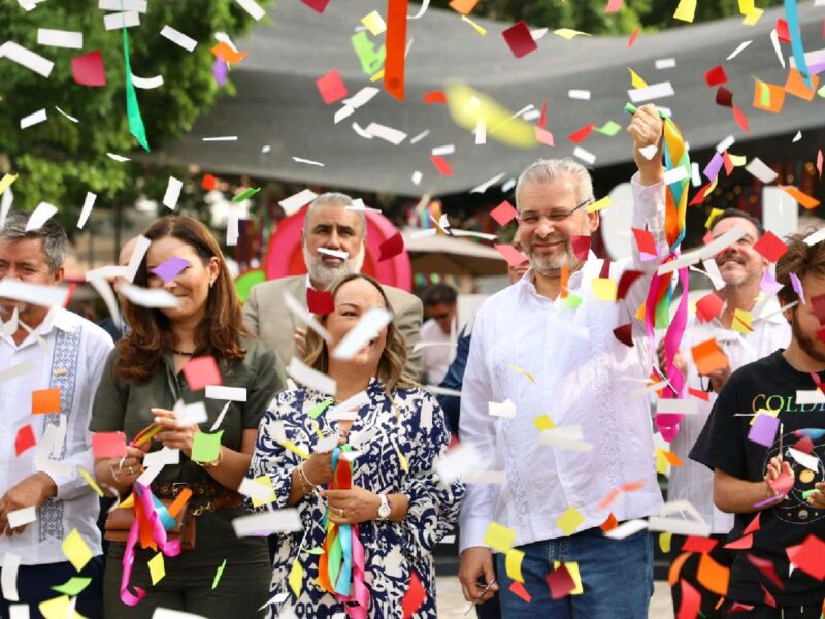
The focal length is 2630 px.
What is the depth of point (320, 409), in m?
7.436
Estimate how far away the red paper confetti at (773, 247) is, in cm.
819.6
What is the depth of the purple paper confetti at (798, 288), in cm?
686.0
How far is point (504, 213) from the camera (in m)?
8.352
